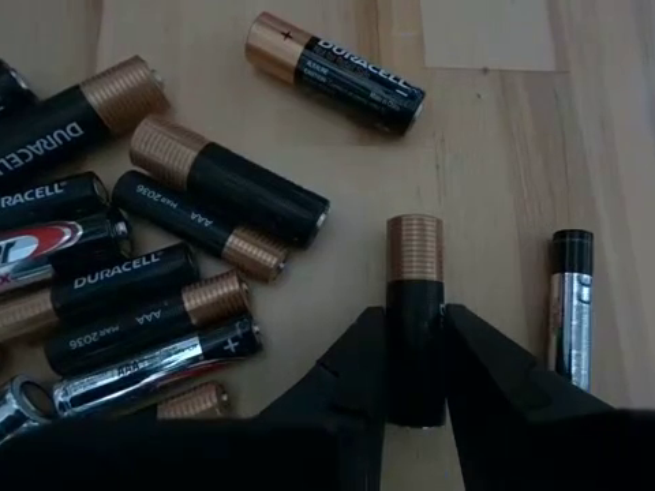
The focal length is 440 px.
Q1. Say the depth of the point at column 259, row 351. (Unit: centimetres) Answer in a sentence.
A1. From the lens, the point at column 259, row 351 is about 10.5 centimetres away.

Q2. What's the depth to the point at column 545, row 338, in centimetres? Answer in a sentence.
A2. The distance between the lens and the point at column 545, row 338 is 11.2 centimetres.

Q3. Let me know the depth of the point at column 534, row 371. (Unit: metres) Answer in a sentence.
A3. The range from the camera to the point at column 534, row 371 is 0.068 metres.

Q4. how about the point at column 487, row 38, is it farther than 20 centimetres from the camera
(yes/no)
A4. no

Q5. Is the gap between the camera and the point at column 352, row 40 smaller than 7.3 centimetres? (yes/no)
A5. no

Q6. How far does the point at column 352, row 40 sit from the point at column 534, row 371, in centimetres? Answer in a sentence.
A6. distance from the point at column 534, row 371 to the point at column 352, row 40 is roughly 10.6 centimetres

